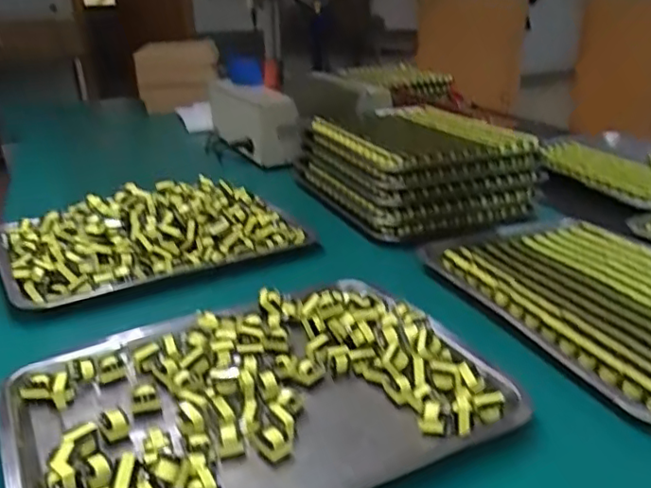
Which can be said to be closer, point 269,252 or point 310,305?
point 310,305

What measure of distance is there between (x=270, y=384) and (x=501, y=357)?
270 millimetres

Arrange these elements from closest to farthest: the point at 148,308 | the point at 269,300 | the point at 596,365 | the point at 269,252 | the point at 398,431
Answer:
the point at 398,431 < the point at 596,365 < the point at 269,300 < the point at 148,308 < the point at 269,252

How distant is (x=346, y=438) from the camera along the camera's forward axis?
1.568 feet

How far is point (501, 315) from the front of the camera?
25.52 inches

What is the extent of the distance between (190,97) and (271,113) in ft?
2.091

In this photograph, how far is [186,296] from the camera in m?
0.714

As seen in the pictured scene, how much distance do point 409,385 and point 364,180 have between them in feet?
1.453

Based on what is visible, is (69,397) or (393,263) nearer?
(69,397)

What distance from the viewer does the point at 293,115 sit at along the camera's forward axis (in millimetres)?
1205

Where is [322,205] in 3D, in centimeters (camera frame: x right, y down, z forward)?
(-0.6, -7.0, 108.2)

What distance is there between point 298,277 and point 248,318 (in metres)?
0.198

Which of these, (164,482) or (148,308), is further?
(148,308)

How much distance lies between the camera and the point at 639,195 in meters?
0.966

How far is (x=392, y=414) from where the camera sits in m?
0.501

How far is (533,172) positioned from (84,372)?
2.214ft

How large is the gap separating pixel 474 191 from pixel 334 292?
1.124ft

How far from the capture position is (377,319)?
1.859ft

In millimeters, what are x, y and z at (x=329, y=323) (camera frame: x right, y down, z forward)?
(4, 78, 579)

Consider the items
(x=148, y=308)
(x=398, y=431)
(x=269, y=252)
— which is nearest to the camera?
(x=398, y=431)

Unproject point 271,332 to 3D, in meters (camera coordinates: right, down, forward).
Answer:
(-0.054, 0.088, 0.589)

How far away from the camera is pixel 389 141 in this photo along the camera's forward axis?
1.162m

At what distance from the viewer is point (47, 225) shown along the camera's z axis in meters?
0.779
